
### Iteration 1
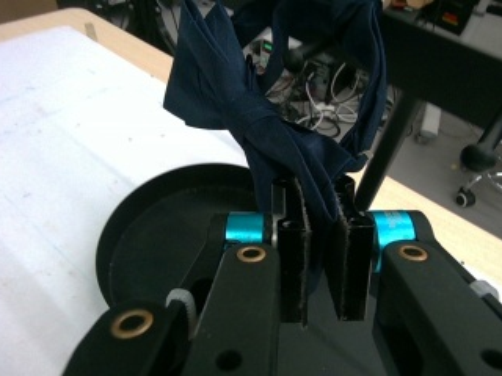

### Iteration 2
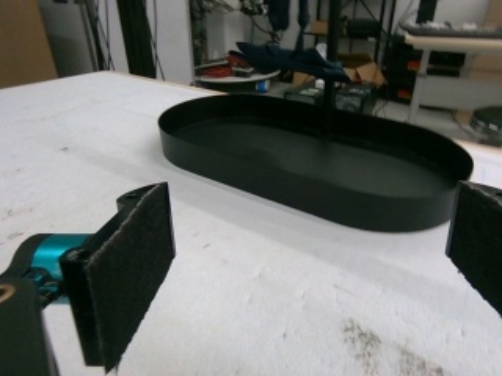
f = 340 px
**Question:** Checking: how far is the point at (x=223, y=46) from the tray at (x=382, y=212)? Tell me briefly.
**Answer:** ~3284 mm

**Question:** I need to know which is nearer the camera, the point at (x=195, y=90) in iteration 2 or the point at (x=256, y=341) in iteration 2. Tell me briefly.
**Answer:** The point at (x=256, y=341) in iteration 2 is nearer the lens.

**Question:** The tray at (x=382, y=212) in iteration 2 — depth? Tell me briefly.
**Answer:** Around 222 mm.

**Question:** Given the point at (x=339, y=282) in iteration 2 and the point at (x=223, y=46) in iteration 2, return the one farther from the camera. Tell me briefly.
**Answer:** The farther one is the point at (x=223, y=46) in iteration 2.

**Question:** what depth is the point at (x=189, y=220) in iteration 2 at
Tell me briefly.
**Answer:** Its depth is about 247 mm.

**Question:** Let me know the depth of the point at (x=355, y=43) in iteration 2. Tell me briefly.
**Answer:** Roughly 2976 mm.

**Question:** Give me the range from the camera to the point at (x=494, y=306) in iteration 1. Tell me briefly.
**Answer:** Around 59 mm.

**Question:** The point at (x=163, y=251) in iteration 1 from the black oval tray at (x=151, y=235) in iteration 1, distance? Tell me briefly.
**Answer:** Just about 18 mm.

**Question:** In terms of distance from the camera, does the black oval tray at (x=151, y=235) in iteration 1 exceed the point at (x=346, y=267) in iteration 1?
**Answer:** yep

